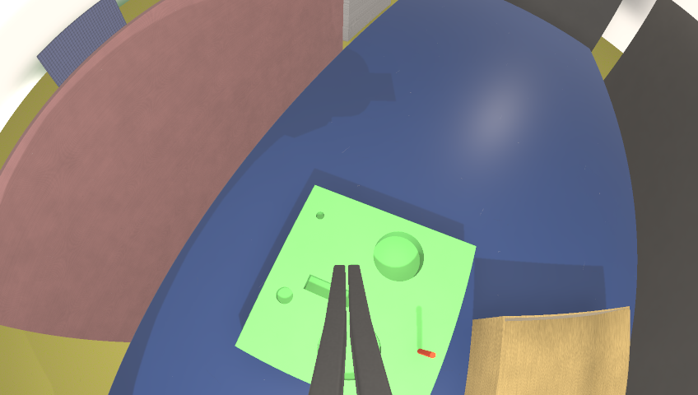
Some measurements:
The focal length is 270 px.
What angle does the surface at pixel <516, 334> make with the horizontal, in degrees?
0 degrees
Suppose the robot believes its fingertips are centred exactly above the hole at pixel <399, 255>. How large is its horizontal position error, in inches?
2.4 inches
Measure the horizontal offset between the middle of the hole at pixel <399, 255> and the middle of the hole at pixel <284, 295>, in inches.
4.0 inches
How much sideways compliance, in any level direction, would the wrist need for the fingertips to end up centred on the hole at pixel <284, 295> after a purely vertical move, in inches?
1.9 inches
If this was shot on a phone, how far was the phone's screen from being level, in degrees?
26 degrees
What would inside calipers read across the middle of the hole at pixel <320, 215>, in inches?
0.3 inches
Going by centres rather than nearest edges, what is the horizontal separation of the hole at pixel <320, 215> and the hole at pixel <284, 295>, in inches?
3.0 inches
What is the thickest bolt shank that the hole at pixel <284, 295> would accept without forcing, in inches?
0.6 inches
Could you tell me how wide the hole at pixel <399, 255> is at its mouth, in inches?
1.7 inches
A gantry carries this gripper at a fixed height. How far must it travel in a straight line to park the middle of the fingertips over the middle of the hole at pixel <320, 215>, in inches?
3.0 inches
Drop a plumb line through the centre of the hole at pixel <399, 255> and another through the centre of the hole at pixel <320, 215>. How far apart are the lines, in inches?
3.0 inches
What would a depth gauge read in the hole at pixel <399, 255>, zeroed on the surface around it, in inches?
0.5 inches
